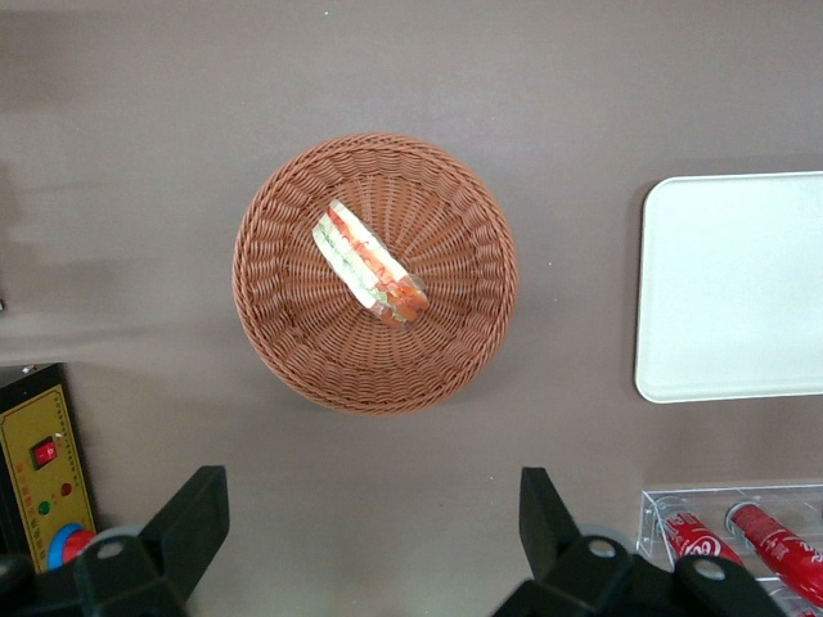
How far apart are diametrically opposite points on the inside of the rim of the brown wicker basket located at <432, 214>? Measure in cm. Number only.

27.2

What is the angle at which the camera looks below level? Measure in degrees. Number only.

79

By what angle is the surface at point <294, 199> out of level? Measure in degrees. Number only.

59

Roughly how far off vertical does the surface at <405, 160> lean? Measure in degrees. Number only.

30

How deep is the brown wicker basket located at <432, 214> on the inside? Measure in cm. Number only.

4.5

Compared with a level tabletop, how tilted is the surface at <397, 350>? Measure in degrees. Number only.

3

